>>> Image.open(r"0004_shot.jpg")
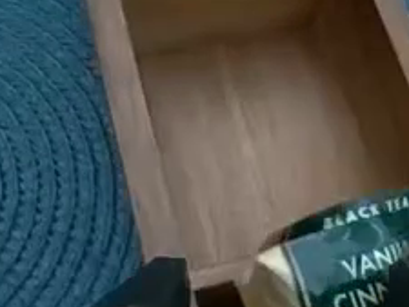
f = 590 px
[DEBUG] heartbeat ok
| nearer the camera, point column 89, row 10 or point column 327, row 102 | point column 89, row 10 |
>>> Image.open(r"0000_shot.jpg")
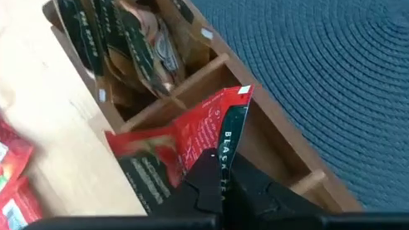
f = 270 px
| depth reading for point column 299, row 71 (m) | 0.19 |
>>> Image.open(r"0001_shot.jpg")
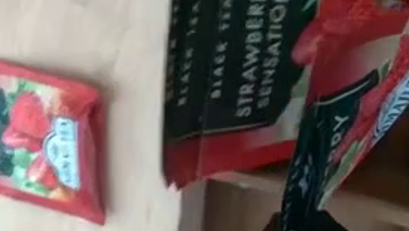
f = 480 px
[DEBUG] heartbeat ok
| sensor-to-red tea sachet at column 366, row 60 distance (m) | 0.10 |
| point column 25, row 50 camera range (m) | 0.21 |
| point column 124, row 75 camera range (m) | 0.20 |
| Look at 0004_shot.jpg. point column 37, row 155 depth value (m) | 0.18 |
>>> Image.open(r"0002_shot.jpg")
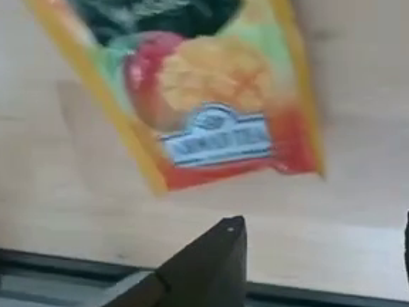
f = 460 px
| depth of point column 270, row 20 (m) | 0.10 |
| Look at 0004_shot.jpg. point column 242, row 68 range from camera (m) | 0.19 |
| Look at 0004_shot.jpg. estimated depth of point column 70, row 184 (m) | 0.18 |
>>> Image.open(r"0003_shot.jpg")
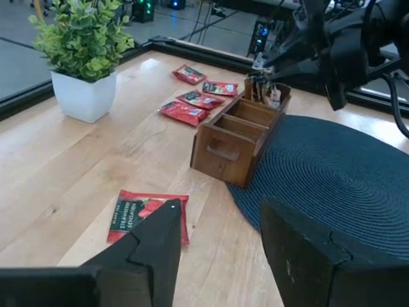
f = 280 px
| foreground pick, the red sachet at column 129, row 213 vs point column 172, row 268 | point column 172, row 268 |
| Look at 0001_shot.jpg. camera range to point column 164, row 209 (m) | 0.21 |
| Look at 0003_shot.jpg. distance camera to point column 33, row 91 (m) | 0.42 |
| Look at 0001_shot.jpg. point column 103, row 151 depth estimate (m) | 0.21 |
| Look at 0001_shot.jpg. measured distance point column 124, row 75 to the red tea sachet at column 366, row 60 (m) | 0.12 |
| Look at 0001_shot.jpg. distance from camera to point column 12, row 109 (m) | 0.22 |
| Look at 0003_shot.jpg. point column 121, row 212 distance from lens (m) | 0.28 |
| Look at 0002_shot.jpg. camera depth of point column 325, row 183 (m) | 0.14 |
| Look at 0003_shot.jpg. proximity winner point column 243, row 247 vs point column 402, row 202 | point column 243, row 247 |
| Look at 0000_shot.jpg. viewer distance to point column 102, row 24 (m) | 0.12 |
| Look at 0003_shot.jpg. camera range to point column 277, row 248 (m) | 0.09 |
